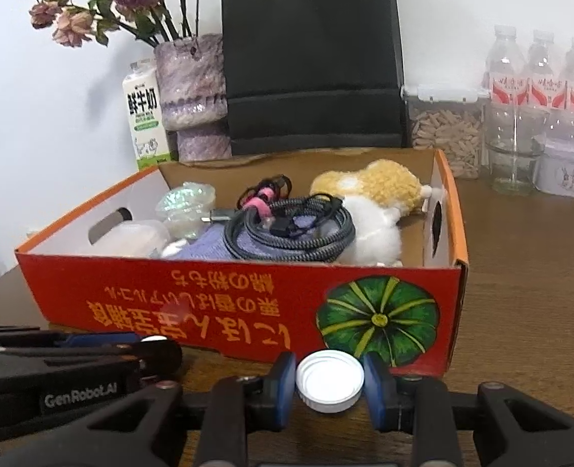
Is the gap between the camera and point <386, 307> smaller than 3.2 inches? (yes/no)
No.
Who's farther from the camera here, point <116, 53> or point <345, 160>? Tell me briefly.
For point <116, 53> versus point <345, 160>, the deeper object is point <116, 53>.
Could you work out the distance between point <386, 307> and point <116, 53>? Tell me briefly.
The segment joining point <386, 307> and point <116, 53> has a length of 33 inches.
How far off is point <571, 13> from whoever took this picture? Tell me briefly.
From the viewpoint of this photo, point <571, 13> is 15 inches away.
